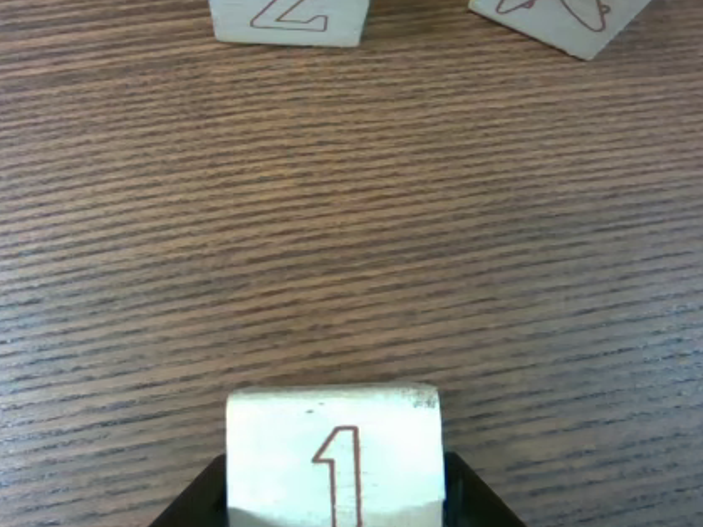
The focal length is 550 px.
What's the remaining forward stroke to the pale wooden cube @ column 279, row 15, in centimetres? Approximately 4.9 centimetres.
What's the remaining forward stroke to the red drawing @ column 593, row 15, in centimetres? Approximately 5.3 centimetres.
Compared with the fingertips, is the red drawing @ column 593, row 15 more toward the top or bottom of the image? Top.
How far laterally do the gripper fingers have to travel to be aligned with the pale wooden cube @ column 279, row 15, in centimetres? Left: 1.2 centimetres.
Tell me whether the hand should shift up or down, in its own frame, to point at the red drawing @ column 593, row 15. Up.
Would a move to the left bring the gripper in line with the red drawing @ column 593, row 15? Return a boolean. False
